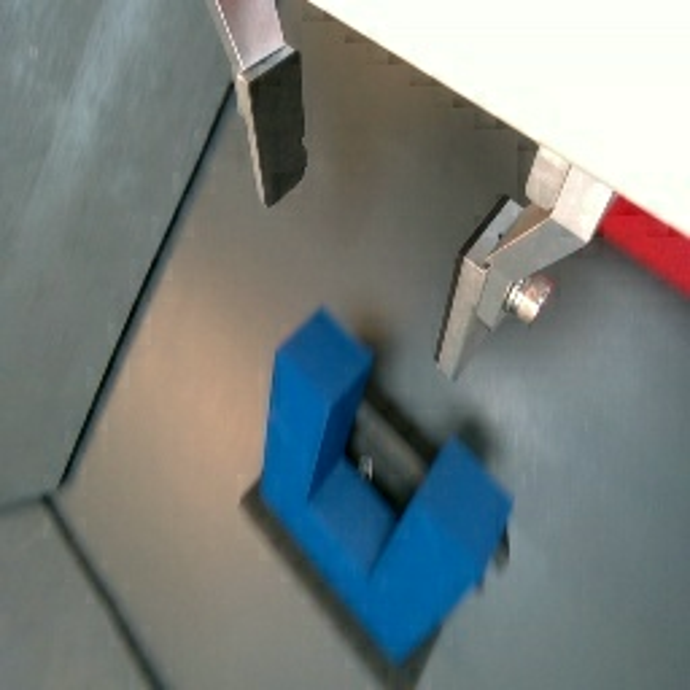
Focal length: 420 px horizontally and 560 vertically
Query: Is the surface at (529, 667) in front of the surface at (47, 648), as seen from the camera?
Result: yes
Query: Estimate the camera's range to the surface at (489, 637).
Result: 22.9 cm
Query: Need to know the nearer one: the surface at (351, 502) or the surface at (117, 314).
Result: the surface at (351, 502)
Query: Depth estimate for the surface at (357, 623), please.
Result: 22.2 cm
